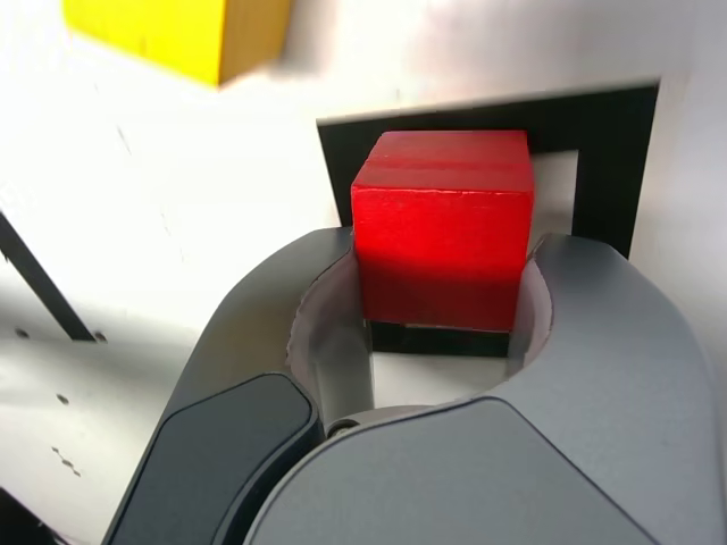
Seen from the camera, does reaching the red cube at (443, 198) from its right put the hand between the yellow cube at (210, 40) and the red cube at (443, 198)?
No
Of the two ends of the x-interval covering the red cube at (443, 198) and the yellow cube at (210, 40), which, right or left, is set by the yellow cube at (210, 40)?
Left
